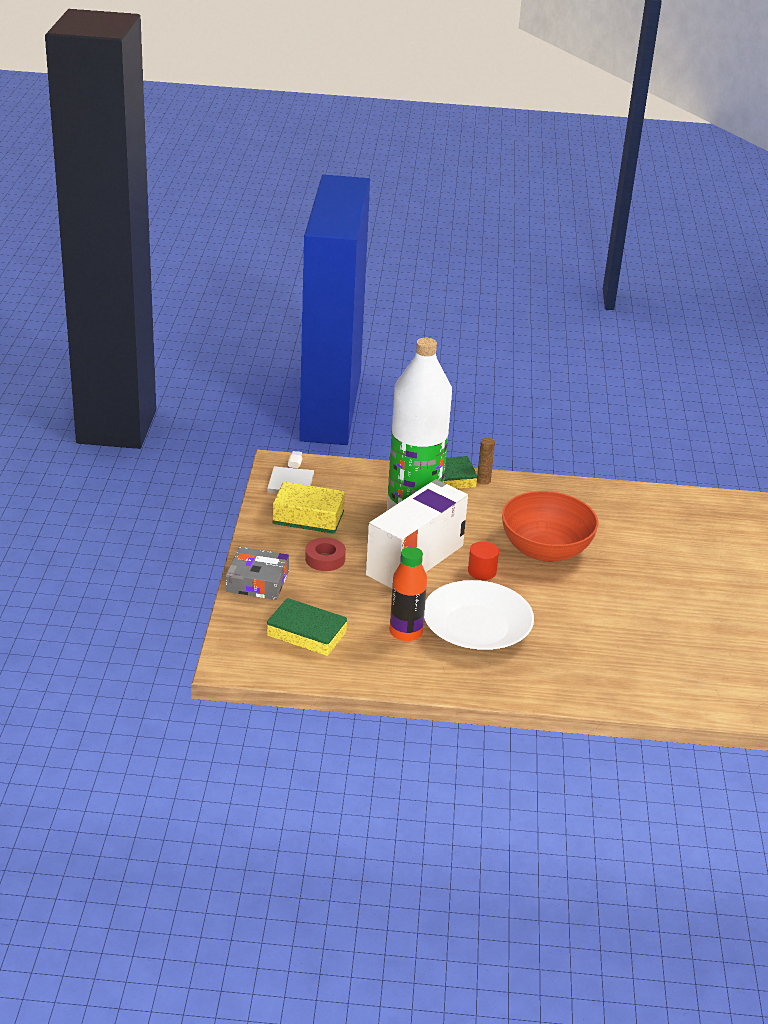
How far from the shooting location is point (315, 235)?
3.81 m

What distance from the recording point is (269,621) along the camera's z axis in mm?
2116

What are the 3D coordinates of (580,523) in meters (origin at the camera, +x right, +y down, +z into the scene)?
(0.310, 0.018, 2.356)

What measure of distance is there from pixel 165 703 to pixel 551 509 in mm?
1214

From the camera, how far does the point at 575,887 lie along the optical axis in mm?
2873

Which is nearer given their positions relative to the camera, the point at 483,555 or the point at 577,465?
the point at 483,555

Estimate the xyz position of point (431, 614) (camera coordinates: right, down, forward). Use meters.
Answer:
(0.069, 0.149, 2.163)

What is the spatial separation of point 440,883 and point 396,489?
917 mm

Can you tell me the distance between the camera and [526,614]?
2.17 meters

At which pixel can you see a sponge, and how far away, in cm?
(307, 626), 211.1 cm

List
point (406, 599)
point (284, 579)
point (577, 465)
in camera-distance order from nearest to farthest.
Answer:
1. point (406, 599)
2. point (284, 579)
3. point (577, 465)

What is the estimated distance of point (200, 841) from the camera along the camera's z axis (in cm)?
292.1

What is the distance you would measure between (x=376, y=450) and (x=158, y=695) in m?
1.15

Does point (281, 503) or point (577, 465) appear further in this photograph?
point (577, 465)

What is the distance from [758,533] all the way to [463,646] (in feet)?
1.98

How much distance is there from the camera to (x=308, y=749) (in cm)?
314.9

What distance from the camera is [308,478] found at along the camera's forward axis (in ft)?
8.07

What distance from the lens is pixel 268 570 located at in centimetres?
220.4
